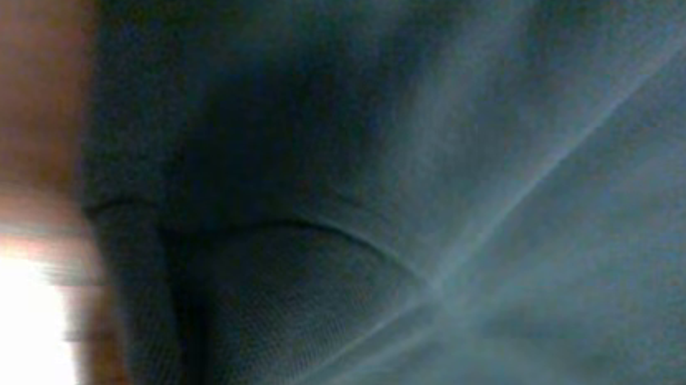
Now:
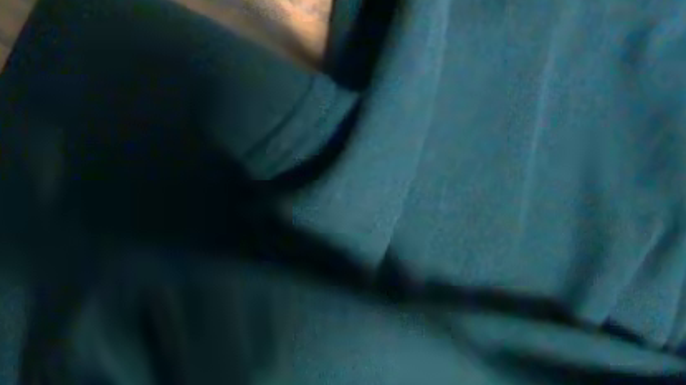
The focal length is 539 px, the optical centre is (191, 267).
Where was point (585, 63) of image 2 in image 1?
out of view
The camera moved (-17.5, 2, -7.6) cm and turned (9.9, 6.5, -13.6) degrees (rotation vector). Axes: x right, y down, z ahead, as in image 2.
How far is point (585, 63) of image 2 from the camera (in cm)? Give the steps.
In image 1: out of view, so can't triangulate
Depth ≈ 19.4 cm
